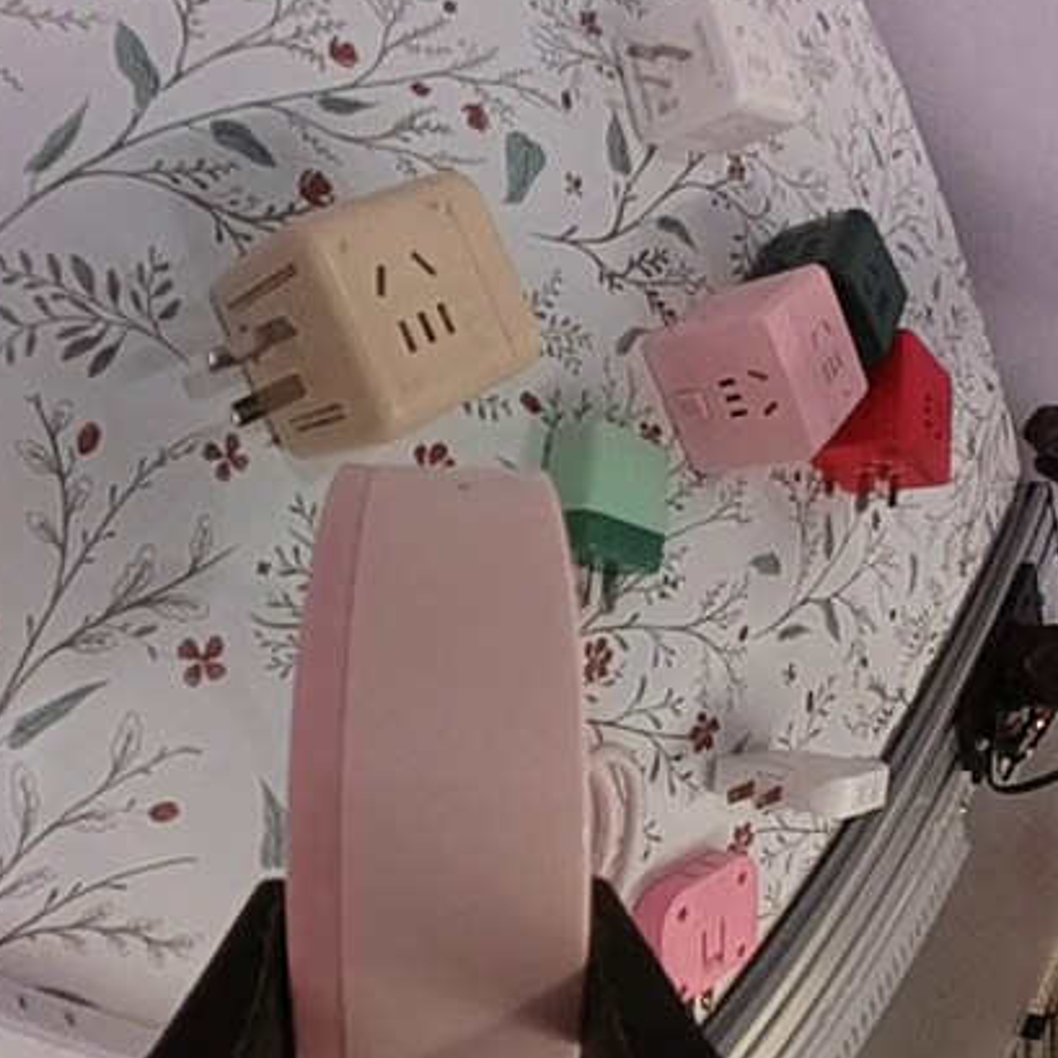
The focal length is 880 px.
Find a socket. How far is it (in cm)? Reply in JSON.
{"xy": [394, 293], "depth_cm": 20.1}
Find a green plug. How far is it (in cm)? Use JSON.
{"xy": [606, 469], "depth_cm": 28.1}
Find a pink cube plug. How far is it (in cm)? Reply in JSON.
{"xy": [756, 371], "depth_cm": 30.3}
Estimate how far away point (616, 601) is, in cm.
31.6
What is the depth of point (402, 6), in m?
0.286
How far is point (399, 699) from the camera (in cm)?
8.0
